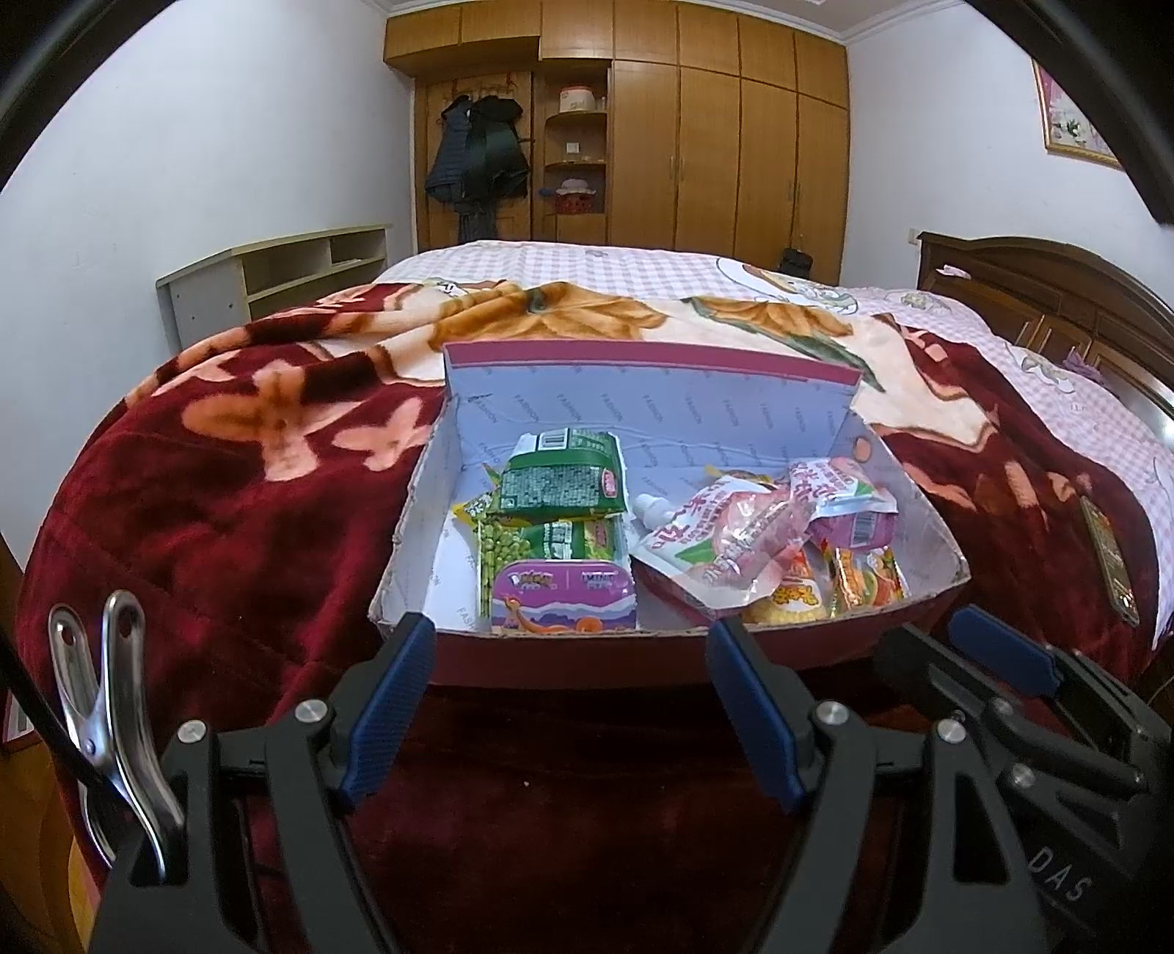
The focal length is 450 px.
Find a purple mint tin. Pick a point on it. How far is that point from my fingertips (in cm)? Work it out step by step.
Where the fingertips would meet: at (565, 619), depth ≈ 13.1 cm
Purple mint tin: at (562, 595), depth ≈ 17.8 cm
Forward = object depth - fingertip depth = 17.8 - 13.1 = 4.7 cm
Right of the fingertips ≈ -0.1 cm
Down from the fingertips ≈ 0.3 cm
Distance = √(forward² + right² + down²) = √(4.7² + (-0.1)² + 0.3²) = 4.7 cm
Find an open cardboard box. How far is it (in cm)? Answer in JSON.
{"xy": [646, 412], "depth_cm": 28.2}
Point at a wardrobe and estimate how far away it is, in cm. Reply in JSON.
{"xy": [734, 133], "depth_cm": 193.4}
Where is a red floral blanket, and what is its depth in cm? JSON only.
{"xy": [221, 500], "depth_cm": 23.9}
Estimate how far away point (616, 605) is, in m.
0.178
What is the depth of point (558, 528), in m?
0.217
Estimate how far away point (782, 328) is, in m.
0.625
